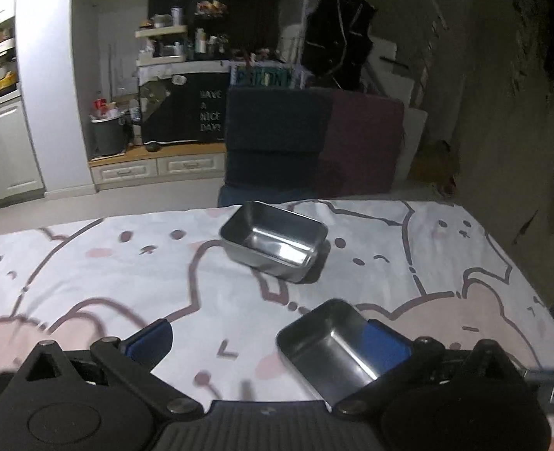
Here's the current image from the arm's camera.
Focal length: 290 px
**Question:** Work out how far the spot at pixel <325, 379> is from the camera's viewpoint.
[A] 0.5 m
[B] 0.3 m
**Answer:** [B] 0.3 m

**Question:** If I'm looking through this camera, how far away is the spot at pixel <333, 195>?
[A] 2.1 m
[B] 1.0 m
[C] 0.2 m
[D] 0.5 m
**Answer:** [A] 2.1 m

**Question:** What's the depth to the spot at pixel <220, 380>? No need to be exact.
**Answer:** 0.3 m.

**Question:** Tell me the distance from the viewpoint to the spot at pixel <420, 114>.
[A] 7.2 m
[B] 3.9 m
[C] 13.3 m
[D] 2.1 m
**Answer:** [D] 2.1 m

